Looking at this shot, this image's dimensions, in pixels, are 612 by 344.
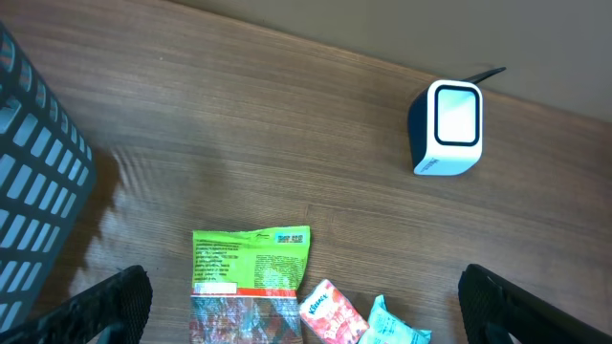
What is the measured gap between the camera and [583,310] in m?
0.455

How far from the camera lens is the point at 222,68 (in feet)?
1.566

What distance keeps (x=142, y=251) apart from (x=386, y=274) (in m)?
0.312

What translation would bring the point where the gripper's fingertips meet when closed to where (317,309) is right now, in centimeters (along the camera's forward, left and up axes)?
(26.2, -1.4, -12.4)

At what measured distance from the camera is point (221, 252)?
0.362 m

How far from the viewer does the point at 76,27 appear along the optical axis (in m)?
0.455

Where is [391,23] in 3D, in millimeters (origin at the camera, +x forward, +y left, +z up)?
(473, -130, 229)

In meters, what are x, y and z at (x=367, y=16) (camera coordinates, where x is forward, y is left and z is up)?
(0.469, -0.093, 0.237)

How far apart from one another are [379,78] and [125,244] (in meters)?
0.449

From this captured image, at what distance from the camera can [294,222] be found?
0.418 m

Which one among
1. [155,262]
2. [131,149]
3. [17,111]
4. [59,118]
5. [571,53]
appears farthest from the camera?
[571,53]

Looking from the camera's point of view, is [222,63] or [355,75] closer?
[222,63]

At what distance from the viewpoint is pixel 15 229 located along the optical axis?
10.22 inches

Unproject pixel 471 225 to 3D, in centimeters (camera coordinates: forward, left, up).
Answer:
(46.7, -25.0, -8.1)

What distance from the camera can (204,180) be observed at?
414 millimetres

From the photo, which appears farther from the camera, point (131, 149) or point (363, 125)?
point (363, 125)

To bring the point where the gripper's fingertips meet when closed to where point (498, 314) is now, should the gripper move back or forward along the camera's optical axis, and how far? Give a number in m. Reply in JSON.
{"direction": "back", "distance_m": 0.019}

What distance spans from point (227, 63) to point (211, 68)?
0.025 meters

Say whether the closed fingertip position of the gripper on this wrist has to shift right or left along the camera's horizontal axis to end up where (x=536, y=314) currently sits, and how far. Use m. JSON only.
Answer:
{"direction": "right", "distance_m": 0.049}

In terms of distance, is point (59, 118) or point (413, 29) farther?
point (413, 29)

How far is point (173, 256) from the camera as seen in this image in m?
0.375

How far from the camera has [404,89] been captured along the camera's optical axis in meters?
0.531

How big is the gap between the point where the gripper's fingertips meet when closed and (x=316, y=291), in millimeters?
291

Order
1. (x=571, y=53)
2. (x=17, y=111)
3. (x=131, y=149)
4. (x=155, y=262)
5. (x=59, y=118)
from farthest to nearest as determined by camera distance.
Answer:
(x=571, y=53) → (x=131, y=149) → (x=155, y=262) → (x=59, y=118) → (x=17, y=111)

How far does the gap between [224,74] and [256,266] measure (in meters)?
0.292

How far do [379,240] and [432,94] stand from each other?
0.216m

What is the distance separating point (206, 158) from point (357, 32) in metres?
0.312
